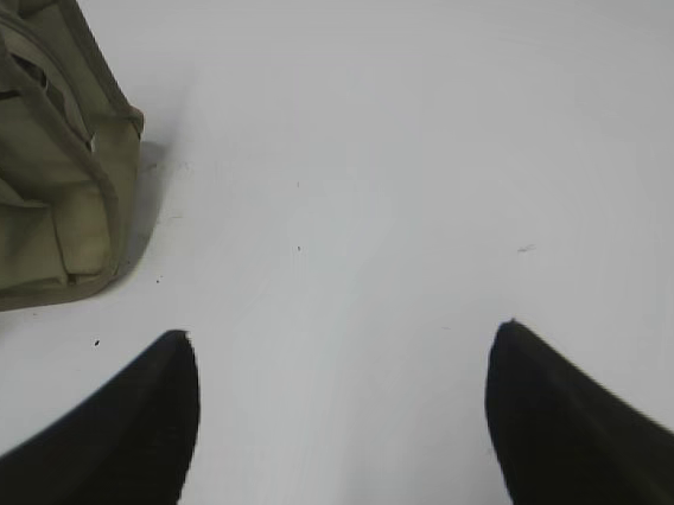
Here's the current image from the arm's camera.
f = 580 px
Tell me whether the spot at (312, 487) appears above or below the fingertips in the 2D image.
below
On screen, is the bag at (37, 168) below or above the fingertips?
above
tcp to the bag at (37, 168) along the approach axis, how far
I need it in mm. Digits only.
230
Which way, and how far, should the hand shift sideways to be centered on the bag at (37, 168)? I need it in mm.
left 170
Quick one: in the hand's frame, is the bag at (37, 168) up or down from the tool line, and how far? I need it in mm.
down 21
